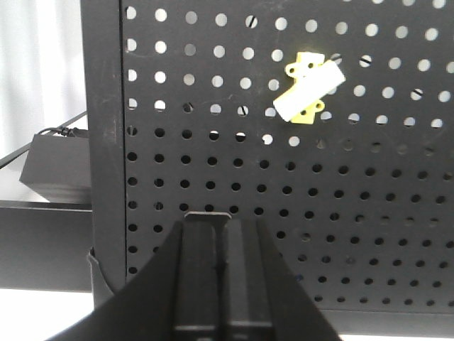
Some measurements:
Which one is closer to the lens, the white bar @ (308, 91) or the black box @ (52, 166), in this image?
I'd say the white bar.
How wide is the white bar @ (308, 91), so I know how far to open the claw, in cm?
About 1.4 centimetres, judging by the image.
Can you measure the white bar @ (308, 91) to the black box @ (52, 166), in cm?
It comes to 18.6 centimetres.
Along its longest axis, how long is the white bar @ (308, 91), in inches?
around 1.4 inches
